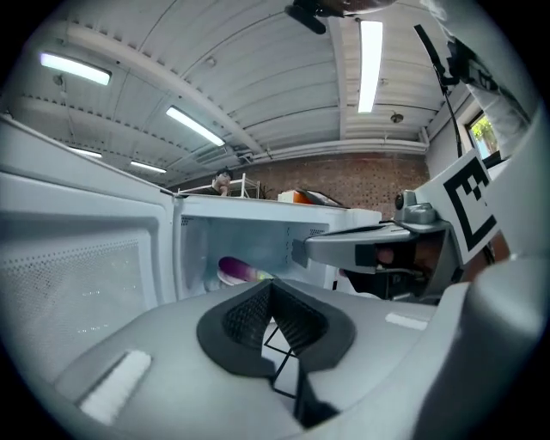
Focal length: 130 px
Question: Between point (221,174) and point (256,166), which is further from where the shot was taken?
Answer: Point (256,166).

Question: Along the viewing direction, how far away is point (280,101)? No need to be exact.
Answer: 1.7 m.

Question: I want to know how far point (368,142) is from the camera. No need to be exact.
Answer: 1.8 m.

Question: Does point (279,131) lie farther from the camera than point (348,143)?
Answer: Yes.

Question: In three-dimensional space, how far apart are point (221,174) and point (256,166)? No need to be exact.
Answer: 2.1 m.

